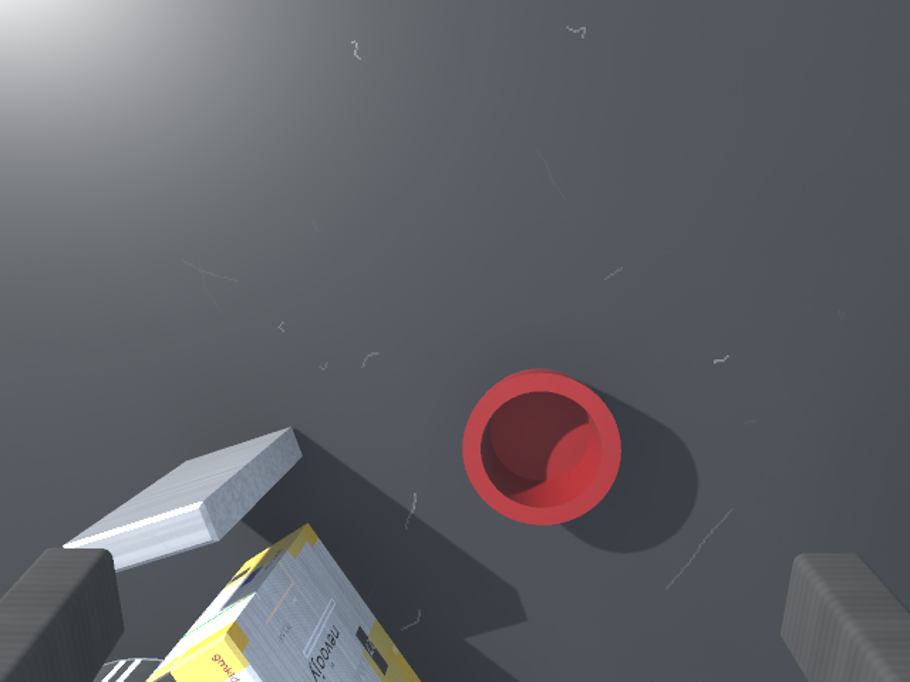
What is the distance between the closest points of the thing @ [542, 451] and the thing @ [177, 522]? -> about 1.6in
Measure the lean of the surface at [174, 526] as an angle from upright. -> about 90°
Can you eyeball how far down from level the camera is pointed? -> about 80°
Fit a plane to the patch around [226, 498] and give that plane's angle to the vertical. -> about 0°
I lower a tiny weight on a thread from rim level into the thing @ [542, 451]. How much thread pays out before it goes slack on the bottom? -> about 0.5in
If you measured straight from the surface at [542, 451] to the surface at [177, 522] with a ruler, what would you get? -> about 3.2in
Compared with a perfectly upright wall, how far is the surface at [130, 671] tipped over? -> about 0°
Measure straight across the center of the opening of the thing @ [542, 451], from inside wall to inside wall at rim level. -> about 1.0in
